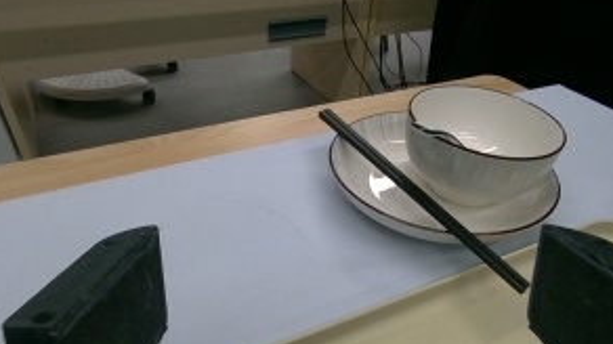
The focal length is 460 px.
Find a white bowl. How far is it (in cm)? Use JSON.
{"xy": [477, 173], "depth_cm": 30.7}
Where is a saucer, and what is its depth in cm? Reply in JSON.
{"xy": [490, 217], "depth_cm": 34.9}
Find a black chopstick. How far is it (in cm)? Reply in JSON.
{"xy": [517, 282], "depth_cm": 25.9}
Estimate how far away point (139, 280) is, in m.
0.084
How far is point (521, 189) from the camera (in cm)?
32.2
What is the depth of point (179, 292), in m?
0.291
